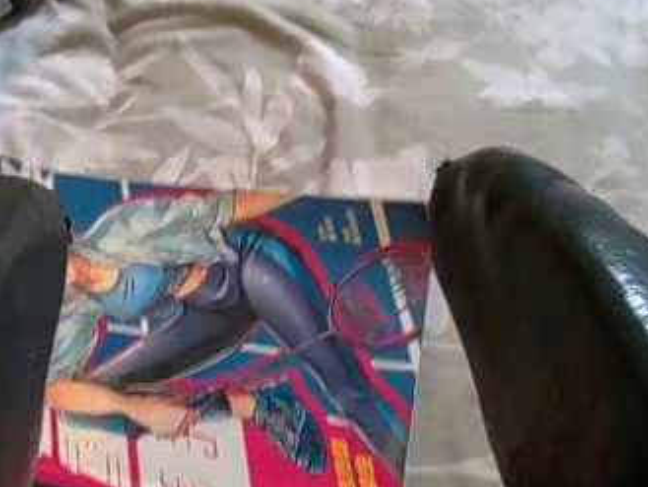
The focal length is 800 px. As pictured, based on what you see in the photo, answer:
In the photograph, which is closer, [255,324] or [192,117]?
[255,324]

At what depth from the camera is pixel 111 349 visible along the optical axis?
1.061 ft

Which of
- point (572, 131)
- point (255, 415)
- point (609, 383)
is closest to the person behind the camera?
point (609, 383)

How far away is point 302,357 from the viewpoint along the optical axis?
1.052 feet

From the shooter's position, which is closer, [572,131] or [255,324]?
[255,324]

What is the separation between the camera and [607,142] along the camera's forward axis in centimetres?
40.9

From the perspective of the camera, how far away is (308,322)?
0.329 m

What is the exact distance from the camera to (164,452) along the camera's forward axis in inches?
11.73

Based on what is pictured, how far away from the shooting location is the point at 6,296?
0.068 meters

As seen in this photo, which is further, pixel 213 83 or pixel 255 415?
pixel 213 83

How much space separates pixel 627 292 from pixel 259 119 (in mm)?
363

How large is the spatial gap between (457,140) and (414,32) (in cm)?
8.4

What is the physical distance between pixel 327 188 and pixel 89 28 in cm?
18.6

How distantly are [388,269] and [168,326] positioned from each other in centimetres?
9.7

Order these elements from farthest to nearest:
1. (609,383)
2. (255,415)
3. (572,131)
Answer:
1. (572,131)
2. (255,415)
3. (609,383)

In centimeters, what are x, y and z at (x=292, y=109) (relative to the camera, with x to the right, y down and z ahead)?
(-1.8, -6.9, 42.1)

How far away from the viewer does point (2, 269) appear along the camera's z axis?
0.068 m

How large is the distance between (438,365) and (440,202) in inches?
9.49

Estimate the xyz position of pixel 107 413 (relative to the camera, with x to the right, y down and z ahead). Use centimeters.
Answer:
(-8.8, 6.8, 30.7)

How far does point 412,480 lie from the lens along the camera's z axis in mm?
306

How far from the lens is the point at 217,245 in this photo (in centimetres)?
35.3

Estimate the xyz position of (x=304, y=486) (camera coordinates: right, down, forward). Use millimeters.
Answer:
(-8, 92, 291)

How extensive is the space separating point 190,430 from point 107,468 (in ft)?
0.115
